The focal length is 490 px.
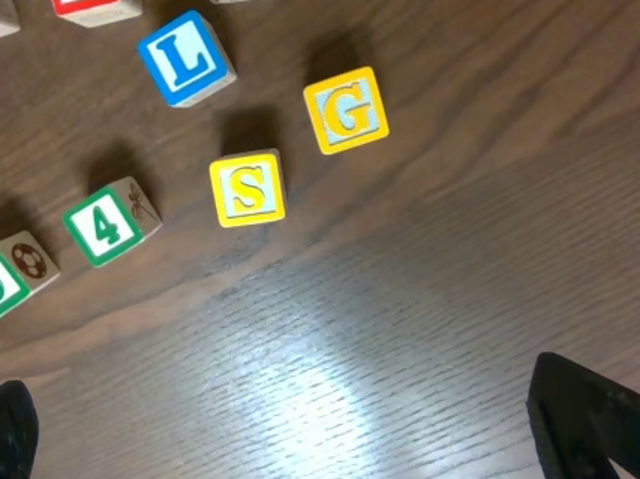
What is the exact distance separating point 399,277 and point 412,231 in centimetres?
2.5

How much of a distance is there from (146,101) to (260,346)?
14.1cm

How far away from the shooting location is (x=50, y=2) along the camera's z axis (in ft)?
0.711

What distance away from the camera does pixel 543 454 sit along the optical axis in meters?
0.097

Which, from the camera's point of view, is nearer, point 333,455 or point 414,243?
point 414,243

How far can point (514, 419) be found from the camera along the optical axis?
28.0cm

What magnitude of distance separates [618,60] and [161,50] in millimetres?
205

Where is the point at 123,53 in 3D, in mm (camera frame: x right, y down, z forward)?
(-95, -90, 224)

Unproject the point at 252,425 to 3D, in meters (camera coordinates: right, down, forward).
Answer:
(-0.039, 0.107, 0.277)

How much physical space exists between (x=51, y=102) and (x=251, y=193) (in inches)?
4.53

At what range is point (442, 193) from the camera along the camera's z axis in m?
0.247

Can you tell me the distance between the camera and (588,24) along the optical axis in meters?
0.230

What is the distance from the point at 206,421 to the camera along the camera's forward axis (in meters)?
0.276

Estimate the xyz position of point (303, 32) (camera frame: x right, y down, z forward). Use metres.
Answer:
(-0.008, -0.097, 0.225)

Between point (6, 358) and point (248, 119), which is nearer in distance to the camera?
point (248, 119)

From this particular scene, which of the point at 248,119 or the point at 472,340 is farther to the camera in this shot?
the point at 472,340

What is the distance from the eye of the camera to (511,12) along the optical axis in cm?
22.7

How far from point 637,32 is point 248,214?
0.193m

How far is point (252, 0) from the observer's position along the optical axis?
22.1 centimetres

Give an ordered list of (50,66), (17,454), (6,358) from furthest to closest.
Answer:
(6,358) > (50,66) > (17,454)

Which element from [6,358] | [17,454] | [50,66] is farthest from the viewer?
[6,358]

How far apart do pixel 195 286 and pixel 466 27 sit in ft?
0.599

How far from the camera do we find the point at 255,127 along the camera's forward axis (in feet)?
0.773
